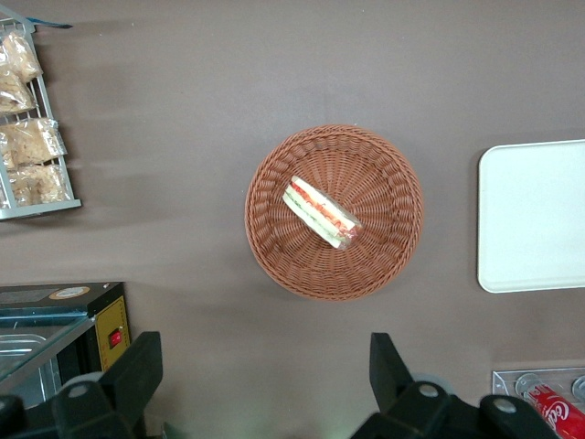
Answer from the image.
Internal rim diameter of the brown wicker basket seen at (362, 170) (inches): 10.8
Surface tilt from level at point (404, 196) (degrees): 59
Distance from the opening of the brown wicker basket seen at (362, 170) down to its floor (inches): 1.8
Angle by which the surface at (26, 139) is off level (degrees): 17
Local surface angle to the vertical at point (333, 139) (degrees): 27
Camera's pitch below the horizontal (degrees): 82
